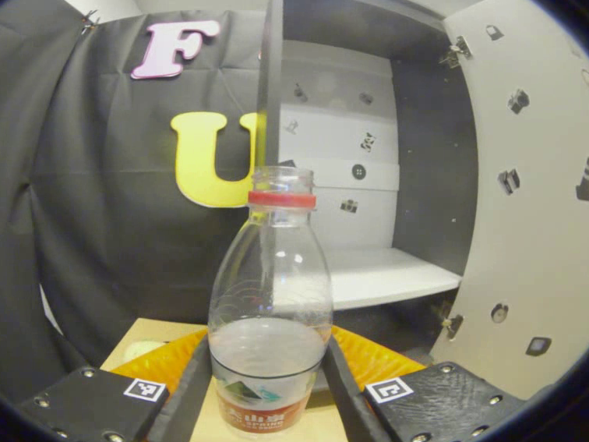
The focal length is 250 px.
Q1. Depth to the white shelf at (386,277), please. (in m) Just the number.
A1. 0.427

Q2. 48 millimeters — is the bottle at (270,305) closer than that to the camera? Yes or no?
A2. No

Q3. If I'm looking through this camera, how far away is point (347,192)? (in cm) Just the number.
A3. 61.4

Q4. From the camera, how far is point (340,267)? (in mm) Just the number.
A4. 485

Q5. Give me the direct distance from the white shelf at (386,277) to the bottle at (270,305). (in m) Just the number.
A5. 0.380

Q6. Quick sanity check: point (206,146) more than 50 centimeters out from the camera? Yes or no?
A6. Yes

